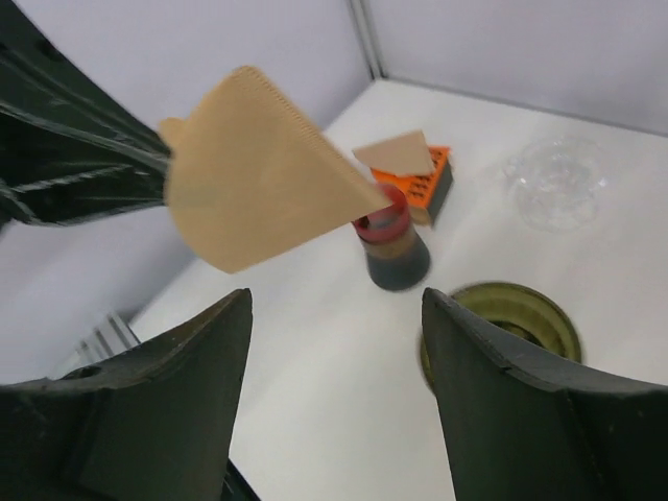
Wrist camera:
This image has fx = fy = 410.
Operator: How far would I have to move to get from pixel (135, 236) to pixel (218, 431) in a straight line (metres)? Just the number.
Robot: 0.673
Operator: Compare the depth of pixel (218, 431) and pixel (338, 249). Which is farther?
Robot: pixel (338, 249)
Operator: Depth comparison between pixel (135, 236) and pixel (55, 76): which is farther?
Robot: pixel (135, 236)
